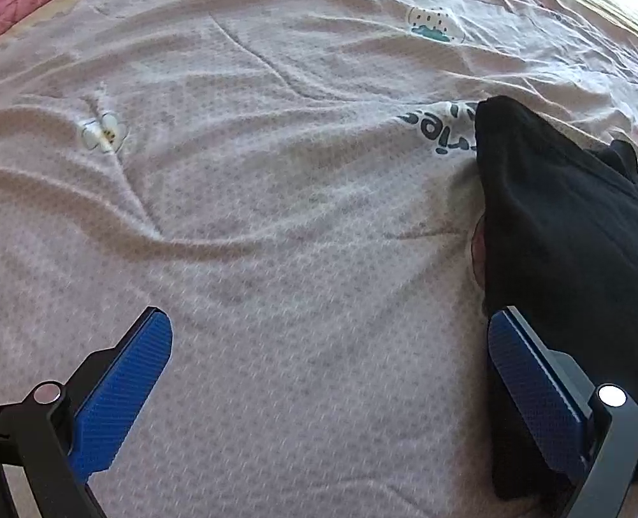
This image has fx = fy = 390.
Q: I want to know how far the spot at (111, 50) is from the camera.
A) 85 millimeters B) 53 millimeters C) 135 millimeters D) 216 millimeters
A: D
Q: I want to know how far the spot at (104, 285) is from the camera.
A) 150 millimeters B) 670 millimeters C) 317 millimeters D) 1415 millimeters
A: A
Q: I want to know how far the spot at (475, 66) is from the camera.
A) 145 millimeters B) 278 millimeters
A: B
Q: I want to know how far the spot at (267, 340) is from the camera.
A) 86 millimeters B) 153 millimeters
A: B
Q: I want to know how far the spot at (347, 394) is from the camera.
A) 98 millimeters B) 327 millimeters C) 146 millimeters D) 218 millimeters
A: C
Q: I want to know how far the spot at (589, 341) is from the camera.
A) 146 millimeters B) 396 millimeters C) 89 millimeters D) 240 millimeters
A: A
